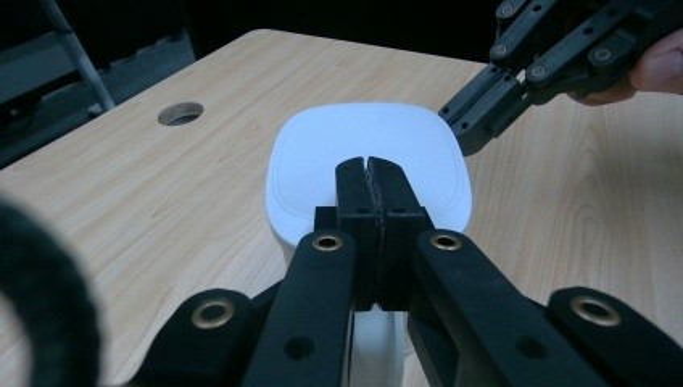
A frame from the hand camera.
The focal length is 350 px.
Prompt: Range to the white lid located at (322, 152) (meters)?
Response: The depth of the white lid located at (322, 152) is 0.128 metres.

Prompt: Give me the range from the camera to the spot at pixel (500, 176). (Unit: meters)
Response: In this image, the depth of the spot at pixel (500, 176) is roughly 0.293 metres.

Prompt: Depth order question: does the spot at pixel (355, 242) come after the spot at pixel (440, 184) going away from the camera?
Response: Nope

Prompt: Compared with the spot at pixel (66, 24), is the spot at pixel (506, 321) farther from the camera?
Response: Nope

Prompt: How far is the spot at pixel (495, 268) from me, looking through this camera (meters)?
Response: The distance from the camera to the spot at pixel (495, 268) is 0.066 metres.

Prompt: Compute the norm of the vector from the spot at pixel (66, 24) to the white lid located at (322, 152). (Unit: meters)
Response: The direct distance between the spot at pixel (66, 24) and the white lid located at (322, 152) works out to 1.859 metres.

Prompt: what depth is the spot at pixel (97, 233) at
(Unit: meters)
Response: In this image, the depth of the spot at pixel (97, 233) is roughly 0.269 metres.

